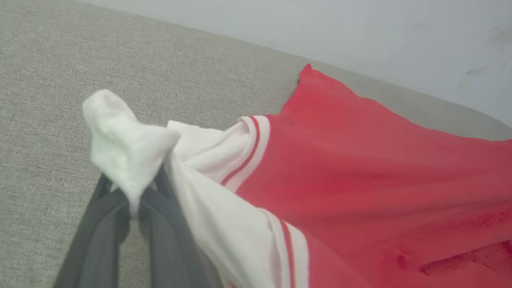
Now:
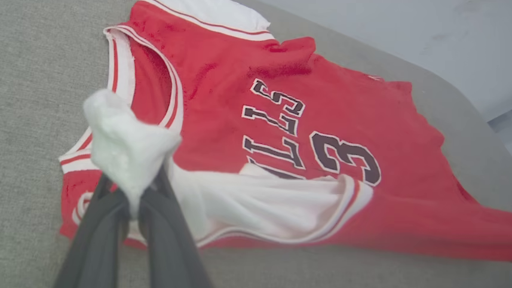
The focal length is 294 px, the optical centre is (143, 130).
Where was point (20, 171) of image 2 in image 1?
out of view
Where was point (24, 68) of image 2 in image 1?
[16, 132]
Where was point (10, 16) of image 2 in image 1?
[8, 78]
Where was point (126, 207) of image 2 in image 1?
on the gripper
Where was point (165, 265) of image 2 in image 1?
on the gripper
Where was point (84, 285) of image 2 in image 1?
on the gripper
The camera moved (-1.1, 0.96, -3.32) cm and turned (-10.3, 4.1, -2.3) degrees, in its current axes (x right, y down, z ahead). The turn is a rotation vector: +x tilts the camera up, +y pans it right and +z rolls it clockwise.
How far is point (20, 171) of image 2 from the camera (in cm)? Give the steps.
Same point in image 1: out of view, so can't triangulate
Estimated depth ≈ 19.4 cm
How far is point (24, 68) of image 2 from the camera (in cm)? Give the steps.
Same point in image 1: (16, 132)
Lens distortion: small
With the camera's turn undone = (16, 132) rotated by (10.3, -4.1, 2.3) degrees = (-11, 72)
Disparity in x = -11 - 24 = -35 px
Pixels from centre = -11 - 143 = -154 px
Depth = (focal length · move right - pixels from centre · move ahead) / disparity = (294 · (-1.1) - (-154) · (-3.32)) / (-35) = (-323.4 - 511.28) / (-35) = -834.68 / (-35) = 23.8 cm
